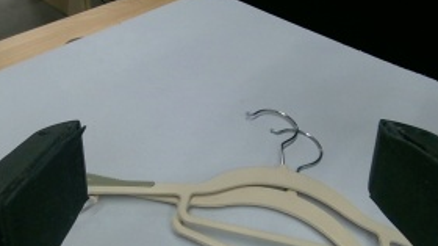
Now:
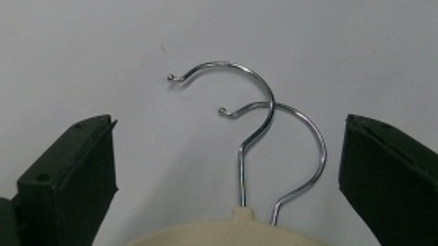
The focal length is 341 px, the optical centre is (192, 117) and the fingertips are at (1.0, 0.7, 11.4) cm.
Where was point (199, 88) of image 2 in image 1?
[260, 120]
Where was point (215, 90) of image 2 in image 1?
[268, 121]
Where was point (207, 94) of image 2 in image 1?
[264, 123]
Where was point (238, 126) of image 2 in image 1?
[279, 137]
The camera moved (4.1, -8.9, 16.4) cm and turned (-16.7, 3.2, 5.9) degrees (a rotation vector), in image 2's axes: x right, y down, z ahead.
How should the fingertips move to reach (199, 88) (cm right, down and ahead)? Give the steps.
Match in image 1: (260, 120)
Lens distortion: small
With the camera's turn undone = (260, 120) rotated by (16.7, -3.2, -5.9) degrees = (238, 12)
Disparity in y = 12 - 88 = -76 px
Pixels from centre = 12 - 117 = -105 px
Depth = (focal length · move down - pixels from centre · move ahead) / disparity = (341 · (-8.9) - (-105) · 16.4) / (-76) = (-3034.9 - (-1722)) / (-76) = -1312.9 / (-76) = 17.3 cm
Right of the camera = (x - centre x) · depth / focal length = (199 - 192) · 17.3 / 341 = 0.4 cm
Down from the camera = (y - centre y) · depth / focal length = (88 - 117) · 17.3 / 341 = -1.5 cm
Offset = (right, down, depth) - fingertips = (0.4, -1.5, 17.3) - (1.0, 0.7, 11.4) = (-0.6, -2.2, 5.9) cm
Between the fingers? no
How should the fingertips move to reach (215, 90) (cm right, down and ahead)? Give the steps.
Match in image 1: (268, 121)
Lens distortion: small
With the camera's turn undone = (268, 121) rotated by (16.7, -3.2, -5.9) degrees = (246, 12)
Disparity in y = 12 - 90 = -78 px
Pixels from centre = 12 - 117 = -105 px
Depth = (focal length · move down - pixels from centre · move ahead) / disparity = (341 · (-8.9) - (-105) · 16.4) / (-78) = (-3034.9 - (-1722)) / (-78) = -1312.9 / (-78) = 16.8 cm
Right of the camera = (x - centre x) · depth / focal length = (215 - 192) · 16.8 / 341 = 1.1 cm
Down from the camera = (y - centre y) · depth / focal length = (90 - 117) · 16.8 / 341 = -1.3 cm
Offset = (right, down, depth) - fingertips = (1.1, -1.3, 16.8) - (1.0, 0.7, 11.4) = (0.1, -2.0, 5.4) cm
Between the fingers? no
